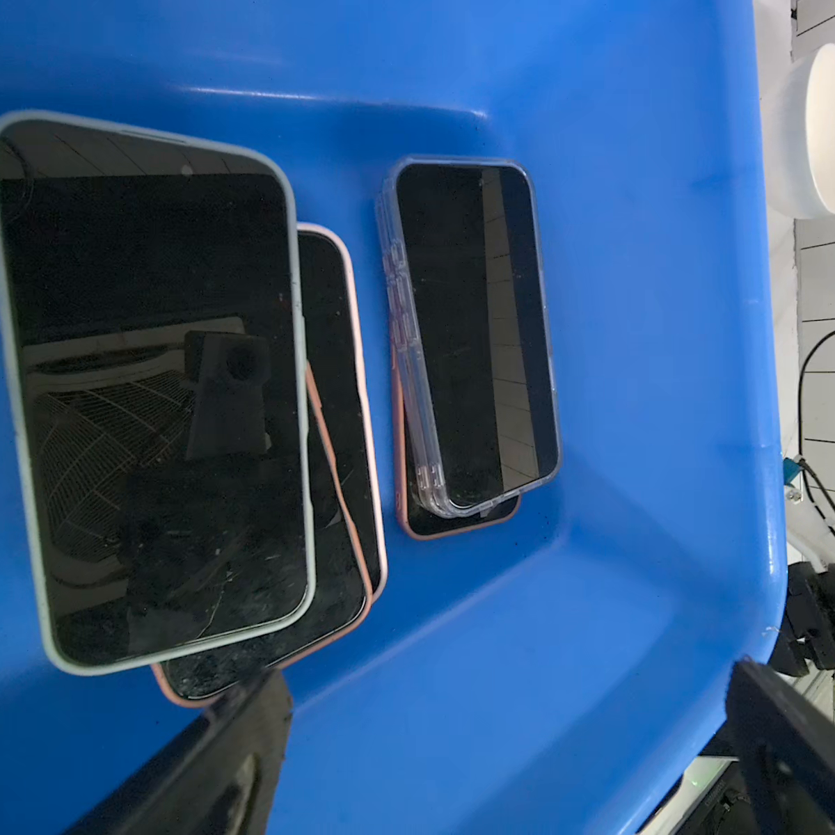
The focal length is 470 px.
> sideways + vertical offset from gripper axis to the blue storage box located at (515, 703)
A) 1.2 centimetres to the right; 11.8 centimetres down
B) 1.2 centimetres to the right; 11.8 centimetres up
A) 1.2 centimetres to the right; 11.8 centimetres down
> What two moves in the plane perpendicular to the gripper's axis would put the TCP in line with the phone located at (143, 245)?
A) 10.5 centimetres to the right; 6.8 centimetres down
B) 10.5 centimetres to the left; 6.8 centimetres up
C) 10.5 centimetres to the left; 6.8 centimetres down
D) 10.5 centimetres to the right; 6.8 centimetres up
B) 10.5 centimetres to the left; 6.8 centimetres up
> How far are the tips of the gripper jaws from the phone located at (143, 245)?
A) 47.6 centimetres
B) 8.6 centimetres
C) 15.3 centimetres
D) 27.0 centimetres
C) 15.3 centimetres
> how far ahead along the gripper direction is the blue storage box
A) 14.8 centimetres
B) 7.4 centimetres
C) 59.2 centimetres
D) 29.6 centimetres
B) 7.4 centimetres
